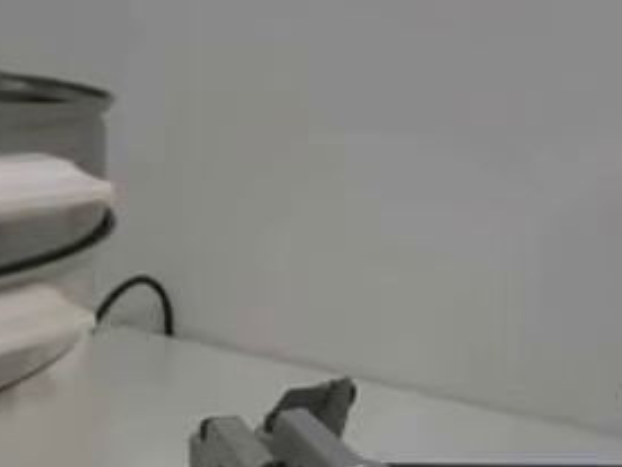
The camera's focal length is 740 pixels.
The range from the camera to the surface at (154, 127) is 67 cm.
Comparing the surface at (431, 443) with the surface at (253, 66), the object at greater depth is the surface at (253, 66).
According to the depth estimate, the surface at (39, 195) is 32 cm from the camera.
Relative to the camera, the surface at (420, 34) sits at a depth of 55 cm.
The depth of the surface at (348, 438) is 52 cm.
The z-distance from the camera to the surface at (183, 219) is 67 cm.
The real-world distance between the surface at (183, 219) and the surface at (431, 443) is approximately 29 cm.
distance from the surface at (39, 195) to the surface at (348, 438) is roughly 29 cm
